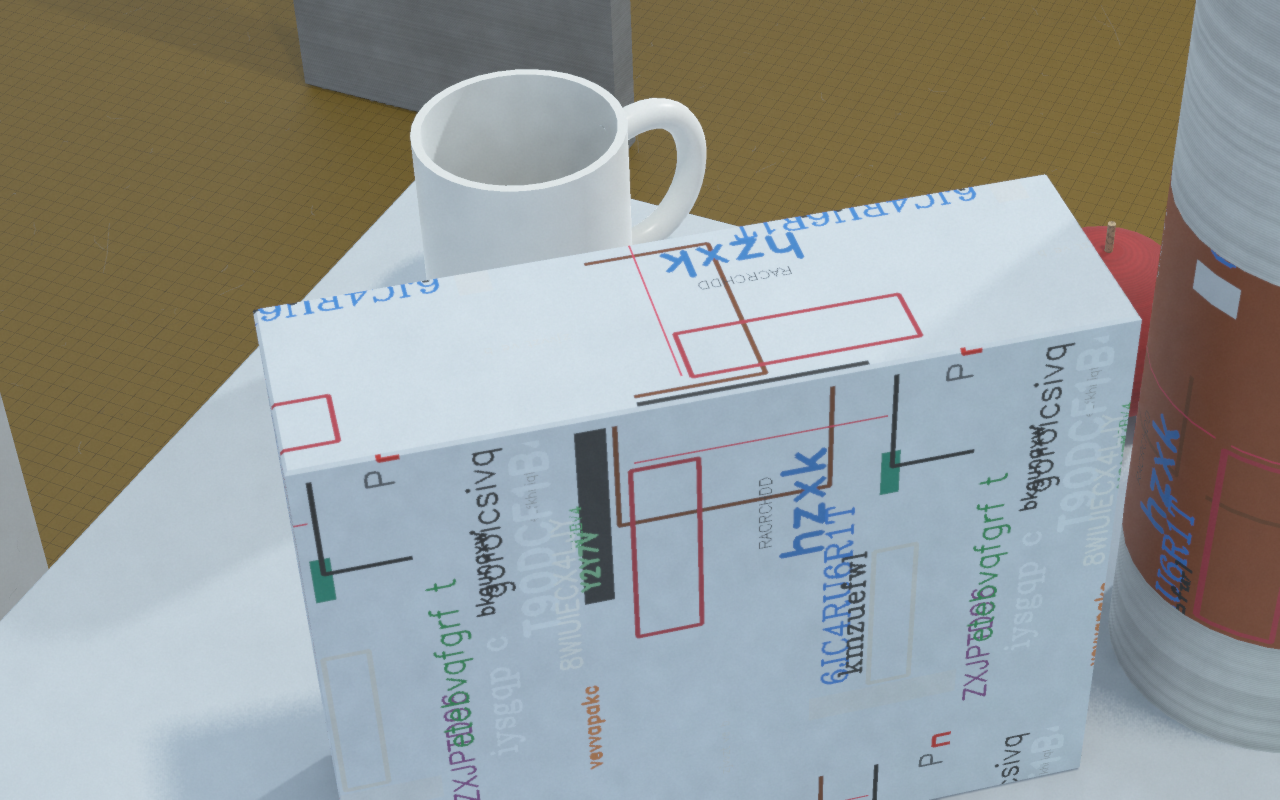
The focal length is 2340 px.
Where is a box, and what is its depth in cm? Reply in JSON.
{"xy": [714, 508], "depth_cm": 53.8}
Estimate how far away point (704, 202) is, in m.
2.166
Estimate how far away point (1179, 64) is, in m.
2.319
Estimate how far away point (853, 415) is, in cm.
53.0
